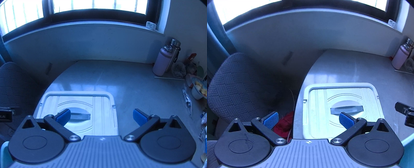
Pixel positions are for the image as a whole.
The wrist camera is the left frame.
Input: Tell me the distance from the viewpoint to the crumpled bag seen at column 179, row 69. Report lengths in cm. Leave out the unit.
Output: 52.8
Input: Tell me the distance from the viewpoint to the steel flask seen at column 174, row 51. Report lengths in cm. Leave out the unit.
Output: 44.7
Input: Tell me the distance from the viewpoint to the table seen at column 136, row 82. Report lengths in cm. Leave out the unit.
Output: 49.3
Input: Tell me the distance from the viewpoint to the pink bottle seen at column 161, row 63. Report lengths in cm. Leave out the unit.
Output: 48.0
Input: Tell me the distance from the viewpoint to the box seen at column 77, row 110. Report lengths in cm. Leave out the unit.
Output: 35.5
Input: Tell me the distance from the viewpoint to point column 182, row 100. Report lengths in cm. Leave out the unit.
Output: 40.8
